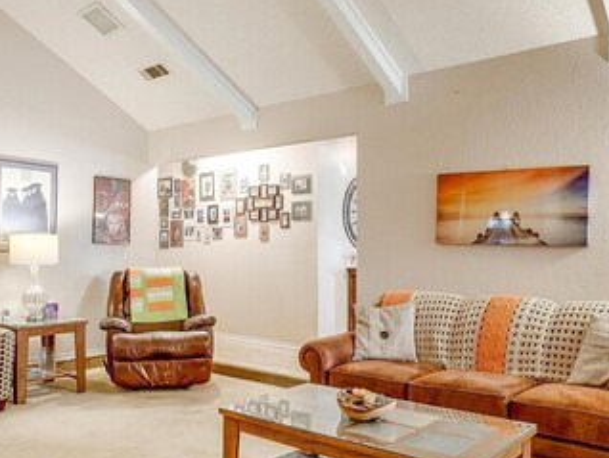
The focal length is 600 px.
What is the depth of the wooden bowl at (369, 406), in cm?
271.9
